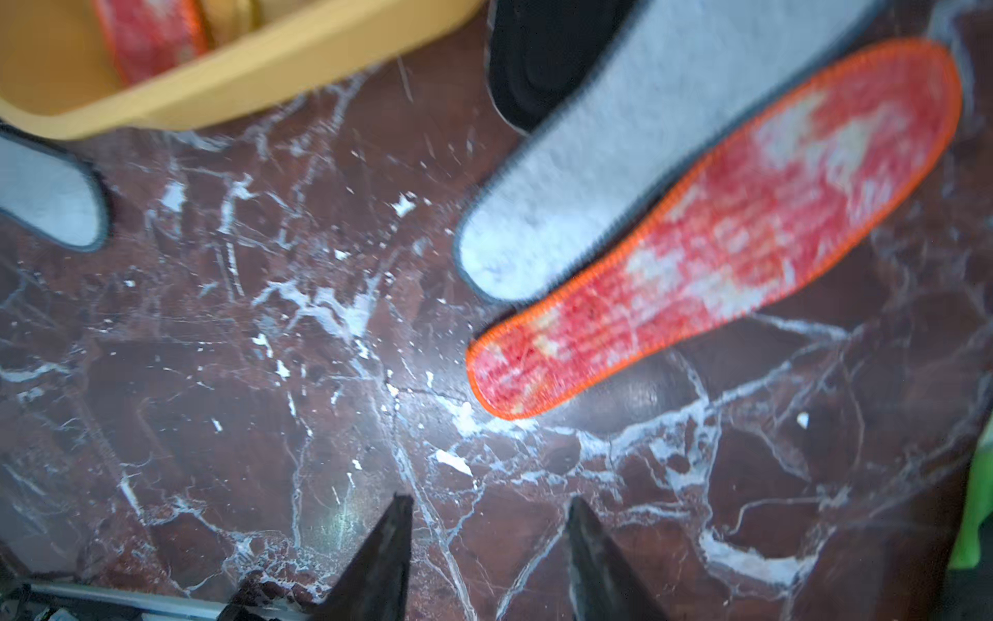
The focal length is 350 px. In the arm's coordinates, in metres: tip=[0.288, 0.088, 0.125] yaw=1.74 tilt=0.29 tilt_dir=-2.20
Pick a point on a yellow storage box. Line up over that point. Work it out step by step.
Yellow storage box: at (239, 76)
Going straight down, the gripper lands at: (525, 356)
Gap right in the image: about -0.101 m
Gap up in the image: about 0.117 m
Image right, in the arm's axes = (cos(yaw), sin(yaw)) = (cos(1.74), sin(1.74)) = (-0.168, 0.986)
Image up, in the arm's axes = (-sin(yaw), cos(yaw)) = (-0.986, -0.168)
Move = gap right * image right + gap up * image up = -0.101 * (-0.168, 0.986) + 0.117 * (-0.986, -0.168) = (-0.098, -0.119) m
Target = tip + move = (0.288, 0.088) + (-0.098, -0.119) = (0.190, -0.031) m
Distance to move = sqrt((-0.098)^2 + (-0.119)^2) = 0.154 m
Lined up before moving (within 0.02 m)? 0.154 >= 0.02, so no
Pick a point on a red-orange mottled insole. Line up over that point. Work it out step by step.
Red-orange mottled insole: at (784, 197)
Going straight down, the gripper lands at: (525, 356)
Gap right in the image: about 0.113 m
Gap up in the image: about 0.081 m
Image right, in the arm's axes = (cos(yaw), sin(yaw)) = (cos(1.74), sin(1.74)) = (-0.168, 0.986)
Image up, in the arm's axes = (-sin(yaw), cos(yaw)) = (-0.986, -0.168)
Move = gap right * image right + gap up * image up = 0.113 * (-0.168, 0.986) + 0.081 * (-0.986, -0.168) = (-0.099, 0.098) m
Target = tip + move = (0.288, 0.088) + (-0.099, 0.098) = (0.189, 0.186) m
Distance to move = sqrt((-0.099)^2 + 0.098^2) = 0.139 m
Lined up before moving (within 0.02 m)? 0.139 >= 0.02, so no
